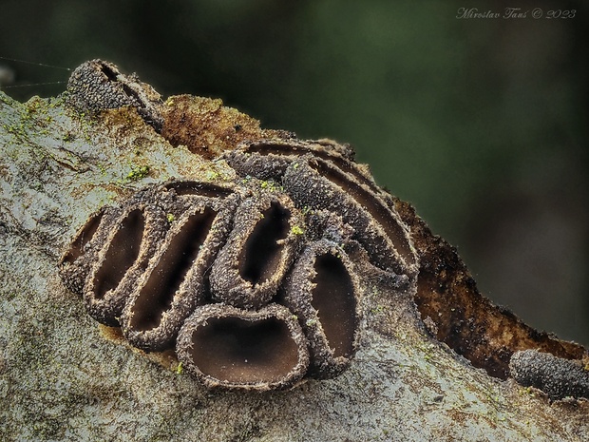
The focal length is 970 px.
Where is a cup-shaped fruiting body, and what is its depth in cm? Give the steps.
Position in the image: (178, 274)
Edge pixels: (136, 346), (233, 194)
Apparent span = √((233 - 136)² + (346 - 194)²) = 180 px
Actual span ≈ 1.2 cm
Distance from the camera = focal length × actual span / apparent span = 970 × 1.2 / 180 = 6.5 cm
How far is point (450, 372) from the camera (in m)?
0.073
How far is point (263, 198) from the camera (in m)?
0.067
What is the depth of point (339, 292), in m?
0.067
